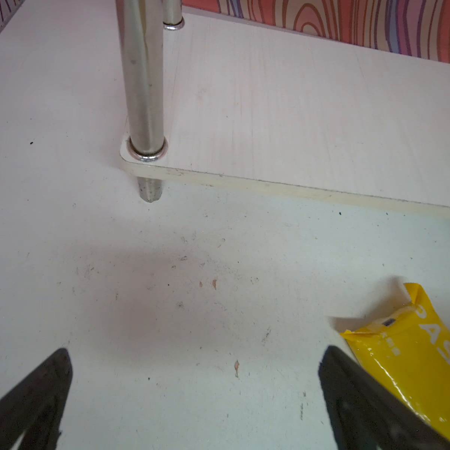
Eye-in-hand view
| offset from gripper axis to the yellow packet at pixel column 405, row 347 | 0.17 metres to the right, 0.08 metres down |
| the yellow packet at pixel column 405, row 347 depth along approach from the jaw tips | 0.07 metres |
